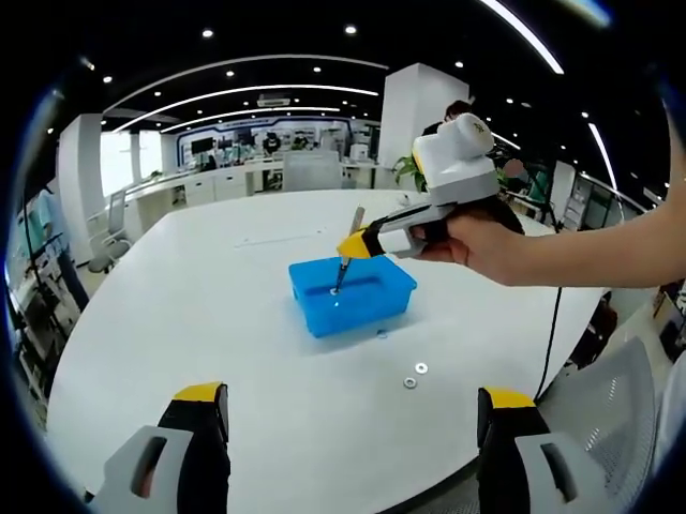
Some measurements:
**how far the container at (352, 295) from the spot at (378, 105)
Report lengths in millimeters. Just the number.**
5213

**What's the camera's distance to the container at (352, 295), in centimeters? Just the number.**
38.1

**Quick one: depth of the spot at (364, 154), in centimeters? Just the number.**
299.0

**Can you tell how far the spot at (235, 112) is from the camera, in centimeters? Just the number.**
338.4

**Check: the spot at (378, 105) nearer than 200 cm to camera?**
No.

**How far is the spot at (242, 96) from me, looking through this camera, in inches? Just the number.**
125.7

